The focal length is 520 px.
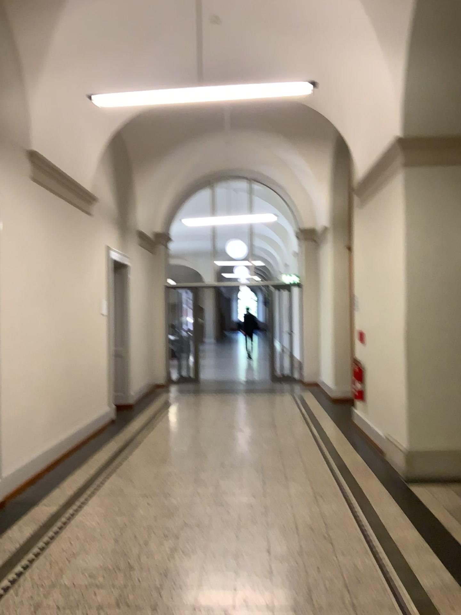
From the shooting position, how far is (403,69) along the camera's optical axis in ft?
15.0

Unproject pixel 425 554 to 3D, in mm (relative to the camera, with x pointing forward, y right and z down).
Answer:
(3125, 1174, 1512)

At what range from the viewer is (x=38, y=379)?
4828 millimetres

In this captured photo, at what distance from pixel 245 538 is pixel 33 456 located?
2.21 meters

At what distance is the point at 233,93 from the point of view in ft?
11.2

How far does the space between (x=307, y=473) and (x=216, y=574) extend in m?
1.99

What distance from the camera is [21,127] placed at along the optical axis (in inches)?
184

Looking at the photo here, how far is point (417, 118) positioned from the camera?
15.1ft

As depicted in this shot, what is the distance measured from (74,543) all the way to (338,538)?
1.73 m

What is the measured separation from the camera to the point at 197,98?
341 cm

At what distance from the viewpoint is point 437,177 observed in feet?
15.3

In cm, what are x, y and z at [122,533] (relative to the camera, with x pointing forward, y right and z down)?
(349, -74, 154)

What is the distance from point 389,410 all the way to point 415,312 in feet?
3.43

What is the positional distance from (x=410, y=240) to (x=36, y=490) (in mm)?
3859

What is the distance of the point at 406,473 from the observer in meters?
4.55

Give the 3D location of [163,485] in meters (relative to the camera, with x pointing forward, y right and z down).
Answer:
(4.45, -0.59, 1.55)

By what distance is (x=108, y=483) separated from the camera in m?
4.48
